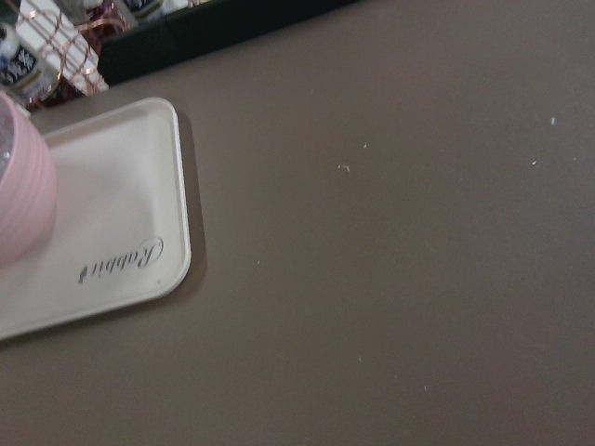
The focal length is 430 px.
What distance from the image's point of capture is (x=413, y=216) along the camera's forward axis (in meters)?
0.336

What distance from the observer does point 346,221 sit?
1.146 feet

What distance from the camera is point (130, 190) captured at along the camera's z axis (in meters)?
0.416

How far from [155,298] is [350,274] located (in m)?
0.167

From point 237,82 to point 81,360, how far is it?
29.7 cm

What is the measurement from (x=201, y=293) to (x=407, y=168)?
198 mm

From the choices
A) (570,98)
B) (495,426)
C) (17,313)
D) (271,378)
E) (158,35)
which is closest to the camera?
(495,426)

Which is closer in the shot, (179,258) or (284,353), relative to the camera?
(284,353)

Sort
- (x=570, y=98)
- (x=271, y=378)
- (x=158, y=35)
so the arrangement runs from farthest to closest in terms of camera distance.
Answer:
(x=158, y=35)
(x=570, y=98)
(x=271, y=378)

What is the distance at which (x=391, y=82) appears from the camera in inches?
15.38

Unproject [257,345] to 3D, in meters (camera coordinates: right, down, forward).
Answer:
(-0.031, 0.091, 0.329)

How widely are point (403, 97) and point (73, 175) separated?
0.334 metres

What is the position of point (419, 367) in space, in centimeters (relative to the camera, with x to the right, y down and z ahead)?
(8.3, 9.7, 29.4)

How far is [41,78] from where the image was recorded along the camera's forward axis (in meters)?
0.491

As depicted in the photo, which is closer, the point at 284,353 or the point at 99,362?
the point at 284,353

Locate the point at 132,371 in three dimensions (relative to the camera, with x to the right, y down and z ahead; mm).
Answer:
(-133, 117, 348)

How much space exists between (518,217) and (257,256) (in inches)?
7.91

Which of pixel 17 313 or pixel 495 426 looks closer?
pixel 495 426

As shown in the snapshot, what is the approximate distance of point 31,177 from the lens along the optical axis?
366 millimetres

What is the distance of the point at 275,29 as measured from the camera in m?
0.455

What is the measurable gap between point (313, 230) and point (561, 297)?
0.181 m

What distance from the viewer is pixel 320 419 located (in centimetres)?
29.8

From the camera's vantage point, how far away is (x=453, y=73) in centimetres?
37.7
